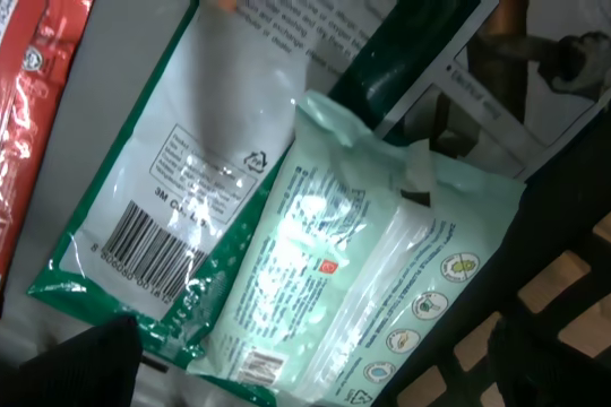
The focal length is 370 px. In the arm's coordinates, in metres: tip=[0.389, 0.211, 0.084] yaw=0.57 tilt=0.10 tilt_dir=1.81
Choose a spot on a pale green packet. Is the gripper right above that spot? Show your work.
Pale green packet: at (366, 249)
Where the gripper would land: (306, 273)
Gap right in the picture: about 0.020 m
Gap up in the picture: about 0.010 m
Picture right, in the arm's axes = (cos(yaw), sin(yaw)) = (cos(0.57), sin(0.57)) = (0.842, 0.540)
Picture up, in the arm's axes = (-sin(yaw), cos(yaw)) = (-0.540, 0.842)
Move = gap right * picture right + gap up * picture up = 0.020 * (0.842, 0.540) + 0.010 * (-0.540, 0.842) = (0.011, 0.019) m
Target = tip + move = (0.389, 0.211) + (0.011, 0.019) = (0.400, 0.230) m
Length of the move = sqrt(0.011^2 + 0.019^2) = 0.022 m
Lined up (within 0.02 m)? 0.022 >= 0.02, so no
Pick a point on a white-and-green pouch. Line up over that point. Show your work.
White-and-green pouch: at (173, 170)
Where the gripper would land: (306, 273)
Gap right in the picture: about -0.048 m
Gap up in the picture: about 0.029 m
Picture right, in the arm's axes = (cos(yaw), sin(yaw)) = (cos(0.57), sin(0.57)) = (0.842, 0.540)
Picture up, in the arm's axes = (-sin(yaw), cos(yaw)) = (-0.540, 0.842)
Move = gap right * picture right + gap up * picture up = -0.048 * (0.842, 0.540) + 0.029 * (-0.540, 0.842) = (-0.056, -0.002) m
Target = tip + move = (0.389, 0.211) + (-0.056, -0.002) = (0.333, 0.209) m
Length of the move = sqrt((-0.056)^2 + (-0.002)^2) = 0.056 m
Lined up to begin with (within 0.02 m)? 0.056 >= 0.02, so no
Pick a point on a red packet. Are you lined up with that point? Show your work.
Red packet: at (3, 124)
Where the gripper would land: (306, 273)
Gap right in the picture: about -0.105 m
Gap up in the picture: about 0.046 m
Picture right, in the arm's axes = (cos(yaw), sin(yaw)) = (cos(0.57), sin(0.57)) = (0.842, 0.540)
Picture up, in the arm's axes = (-sin(yaw), cos(yaw)) = (-0.540, 0.842)
Move = gap right * picture right + gap up * picture up = -0.105 * (0.842, 0.540) + 0.046 * (-0.540, 0.842) = (-0.113, -0.018) m
Target = tip + move = (0.389, 0.211) + (-0.113, -0.018) = (0.276, 0.193) m
Length of the move = sqrt((-0.113)^2 + (-0.018)^2) = 0.114 m
Lined up (within 0.02 m)? 0.114 >= 0.02, so no
